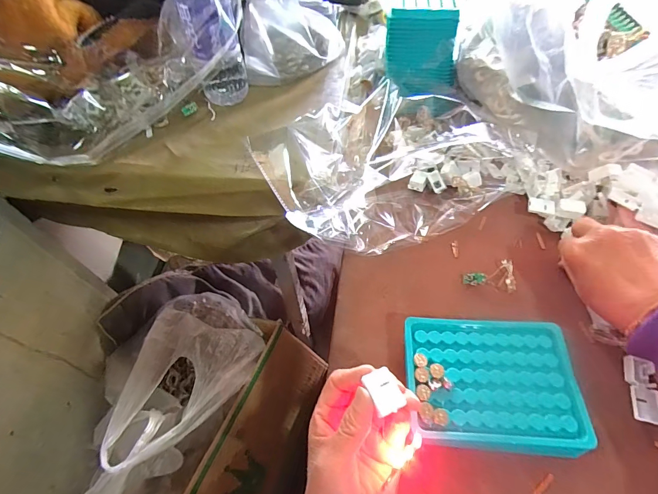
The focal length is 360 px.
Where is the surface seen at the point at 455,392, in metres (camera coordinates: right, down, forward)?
(0.101, 0.116, 0.285)

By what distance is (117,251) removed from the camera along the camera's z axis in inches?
44.33

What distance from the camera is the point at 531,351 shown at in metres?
0.30

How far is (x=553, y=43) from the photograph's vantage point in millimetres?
340

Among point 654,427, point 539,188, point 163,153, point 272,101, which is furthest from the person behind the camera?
point 272,101

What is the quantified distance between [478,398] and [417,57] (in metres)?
0.43

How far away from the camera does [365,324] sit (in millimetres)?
357

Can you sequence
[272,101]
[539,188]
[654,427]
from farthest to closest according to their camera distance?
[272,101] → [539,188] → [654,427]

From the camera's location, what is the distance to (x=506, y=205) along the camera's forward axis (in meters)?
0.44

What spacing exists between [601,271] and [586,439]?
0.13m

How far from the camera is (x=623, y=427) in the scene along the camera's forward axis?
0.29 metres

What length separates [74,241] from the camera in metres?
0.94

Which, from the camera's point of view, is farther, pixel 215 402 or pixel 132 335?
pixel 132 335

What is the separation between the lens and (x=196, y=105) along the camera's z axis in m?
0.53

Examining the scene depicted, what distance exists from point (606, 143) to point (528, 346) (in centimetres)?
23.9

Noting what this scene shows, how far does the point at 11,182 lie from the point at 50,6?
0.27m

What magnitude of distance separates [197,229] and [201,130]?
0.522 feet

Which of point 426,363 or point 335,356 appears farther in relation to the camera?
point 335,356

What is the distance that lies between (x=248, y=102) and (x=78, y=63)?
0.697 ft

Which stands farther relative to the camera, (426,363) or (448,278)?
(448,278)

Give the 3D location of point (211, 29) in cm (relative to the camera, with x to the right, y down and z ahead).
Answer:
(-14.9, -27.5, 45.3)

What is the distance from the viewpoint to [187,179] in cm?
45.9

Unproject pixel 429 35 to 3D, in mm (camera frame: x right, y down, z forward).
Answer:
(134, -281, 476)
